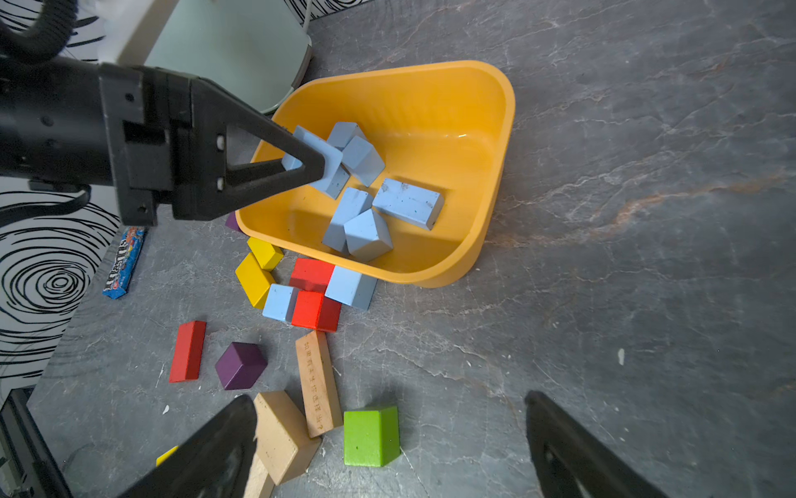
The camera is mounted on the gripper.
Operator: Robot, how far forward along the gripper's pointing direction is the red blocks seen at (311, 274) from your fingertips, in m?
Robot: 0.170
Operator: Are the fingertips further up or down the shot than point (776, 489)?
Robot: up
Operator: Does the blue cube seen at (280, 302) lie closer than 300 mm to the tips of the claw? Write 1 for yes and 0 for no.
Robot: 1
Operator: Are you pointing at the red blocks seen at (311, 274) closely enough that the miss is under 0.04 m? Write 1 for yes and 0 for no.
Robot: 0
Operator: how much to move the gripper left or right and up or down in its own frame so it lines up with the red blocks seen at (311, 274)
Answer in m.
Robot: 0.077 to the left, 0.056 down
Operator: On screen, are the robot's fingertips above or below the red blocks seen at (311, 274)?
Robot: below
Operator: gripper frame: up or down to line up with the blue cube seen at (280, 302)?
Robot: down
